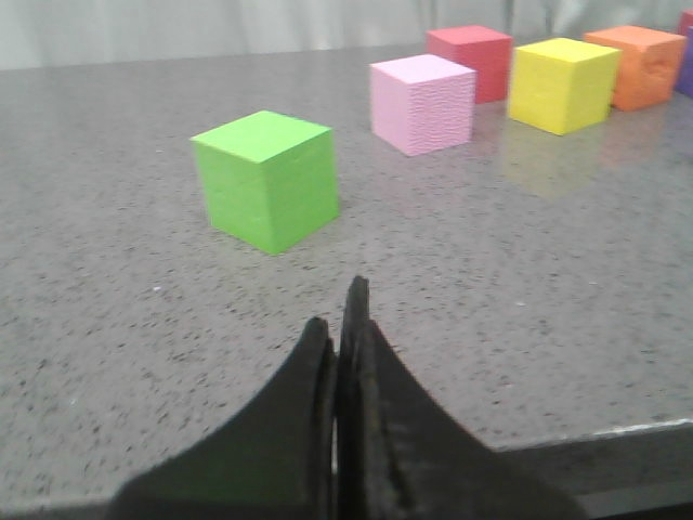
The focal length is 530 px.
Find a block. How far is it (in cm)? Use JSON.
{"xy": [265, 163], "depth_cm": 28.6}
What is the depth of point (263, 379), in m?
0.23
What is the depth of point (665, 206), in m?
0.35
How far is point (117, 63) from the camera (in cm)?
72.5
